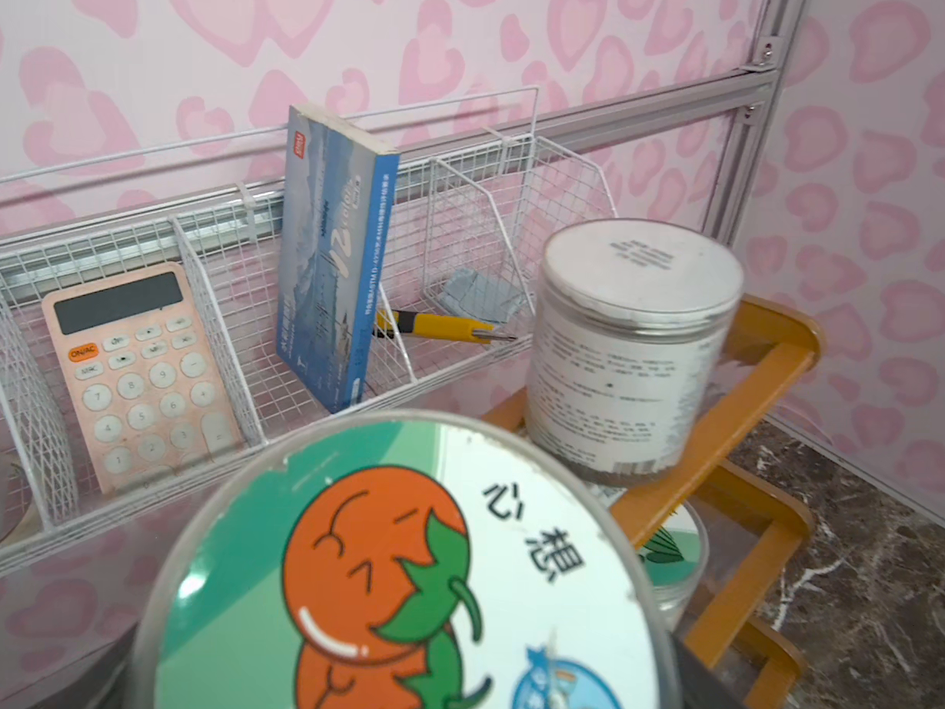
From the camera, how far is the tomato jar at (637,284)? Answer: It's roughly 21.8 cm from the lens.
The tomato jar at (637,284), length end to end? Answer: I'd guess 12.4 cm.
